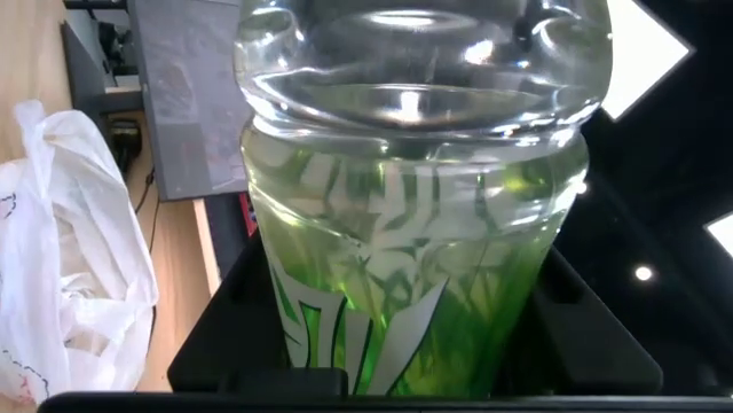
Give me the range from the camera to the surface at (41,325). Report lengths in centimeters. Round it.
34 centimeters
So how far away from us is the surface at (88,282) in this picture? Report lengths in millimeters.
495 millimeters
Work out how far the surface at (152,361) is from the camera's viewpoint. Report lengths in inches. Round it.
28 inches
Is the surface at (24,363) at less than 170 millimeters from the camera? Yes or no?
no
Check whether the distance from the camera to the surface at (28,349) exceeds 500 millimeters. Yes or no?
no
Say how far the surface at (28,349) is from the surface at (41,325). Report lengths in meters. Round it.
0.02 meters
